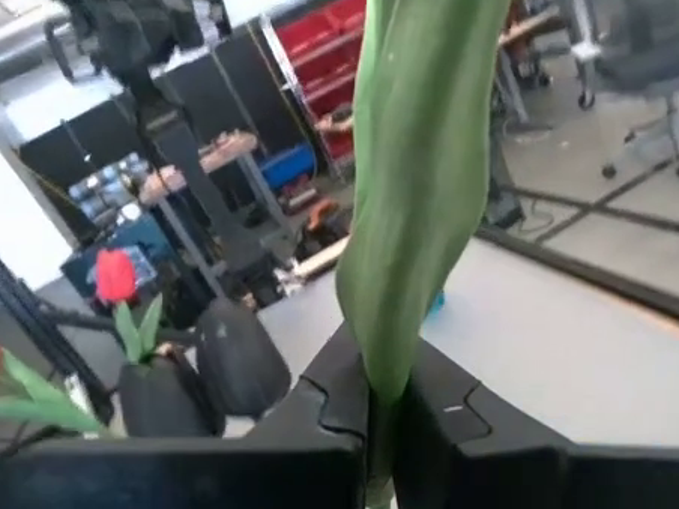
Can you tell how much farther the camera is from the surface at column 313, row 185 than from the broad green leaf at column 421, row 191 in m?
4.56 m

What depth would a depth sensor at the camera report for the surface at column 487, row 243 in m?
0.80 m

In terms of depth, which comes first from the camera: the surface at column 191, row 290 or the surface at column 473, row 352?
The surface at column 473, row 352

